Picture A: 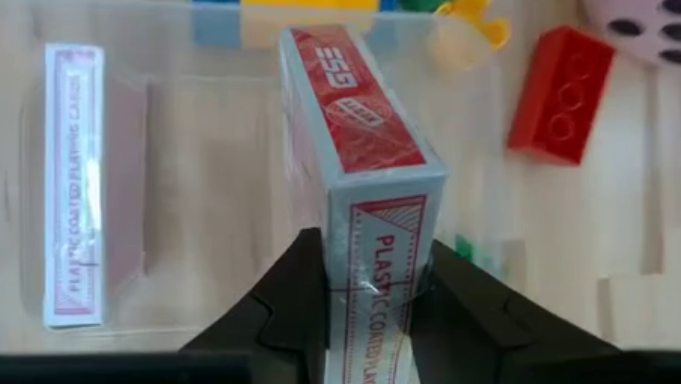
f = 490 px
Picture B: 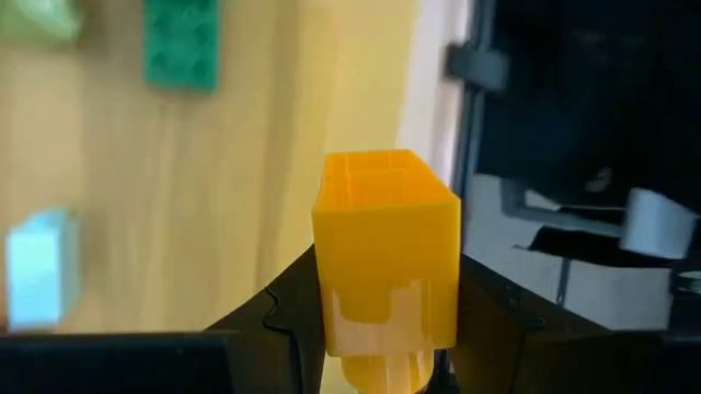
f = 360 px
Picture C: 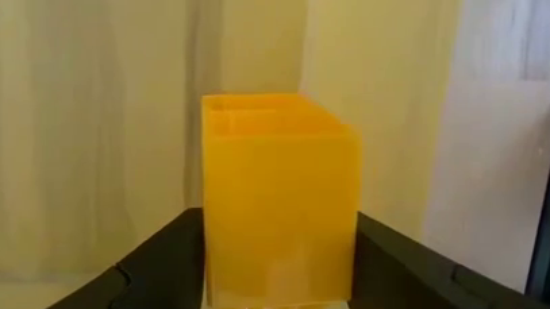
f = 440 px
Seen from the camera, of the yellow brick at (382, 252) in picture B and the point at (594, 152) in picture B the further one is the point at (594, 152) in picture B.
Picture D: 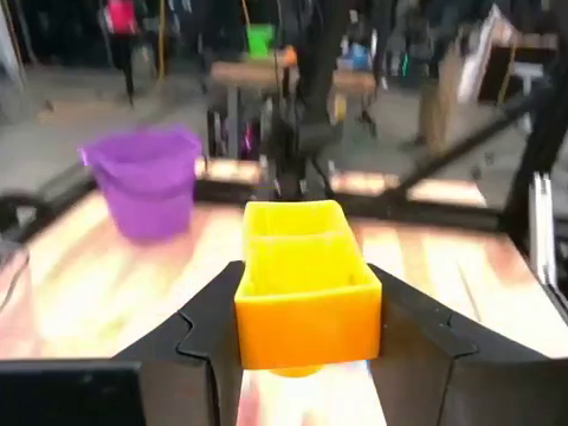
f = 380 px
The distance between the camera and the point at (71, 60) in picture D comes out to 199 inches.
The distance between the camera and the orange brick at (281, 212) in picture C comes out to 3 inches.
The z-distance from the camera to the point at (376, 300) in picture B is 3 inches.
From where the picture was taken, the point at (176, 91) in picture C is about 5 inches away.
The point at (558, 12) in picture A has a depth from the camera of 11 inches.
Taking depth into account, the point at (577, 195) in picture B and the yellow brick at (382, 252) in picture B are 32 inches apart.
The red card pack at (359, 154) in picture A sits 3 inches from the camera.
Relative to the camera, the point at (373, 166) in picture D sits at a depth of 119 inches.
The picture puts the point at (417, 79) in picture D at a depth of 81 inches.
